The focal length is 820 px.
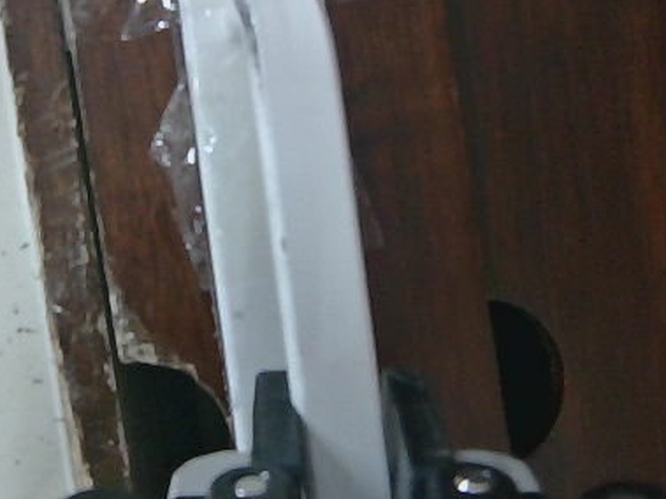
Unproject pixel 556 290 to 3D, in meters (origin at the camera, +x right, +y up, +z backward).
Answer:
(0.050, -0.009, -0.189)

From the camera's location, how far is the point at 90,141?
6.22 inches

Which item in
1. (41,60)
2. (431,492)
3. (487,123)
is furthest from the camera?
(487,123)

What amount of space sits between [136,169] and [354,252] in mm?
52

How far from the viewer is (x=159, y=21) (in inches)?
6.22

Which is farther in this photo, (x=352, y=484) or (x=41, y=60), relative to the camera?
(x=41, y=60)

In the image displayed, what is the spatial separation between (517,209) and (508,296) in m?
0.02

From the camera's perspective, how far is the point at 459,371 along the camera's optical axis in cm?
17.5

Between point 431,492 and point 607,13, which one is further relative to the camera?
point 607,13

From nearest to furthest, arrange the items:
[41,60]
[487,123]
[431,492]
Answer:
[431,492]
[41,60]
[487,123]

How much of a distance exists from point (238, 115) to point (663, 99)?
0.10 metres

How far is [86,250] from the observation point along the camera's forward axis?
0.548ft

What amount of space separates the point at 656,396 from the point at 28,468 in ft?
0.46

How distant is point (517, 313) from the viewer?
18.7 cm

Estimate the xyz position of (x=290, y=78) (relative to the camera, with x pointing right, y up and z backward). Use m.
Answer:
(-0.007, 0.027, -0.129)

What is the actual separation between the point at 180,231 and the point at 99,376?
36mm

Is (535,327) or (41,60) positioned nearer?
(41,60)

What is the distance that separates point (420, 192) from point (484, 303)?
0.03m

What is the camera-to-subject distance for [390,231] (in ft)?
0.56

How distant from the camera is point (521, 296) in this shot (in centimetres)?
18.7

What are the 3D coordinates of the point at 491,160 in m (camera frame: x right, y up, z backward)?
(0.035, 0.020, -0.184)

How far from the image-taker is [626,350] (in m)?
0.19

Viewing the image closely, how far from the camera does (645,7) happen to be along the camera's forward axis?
19.0 centimetres
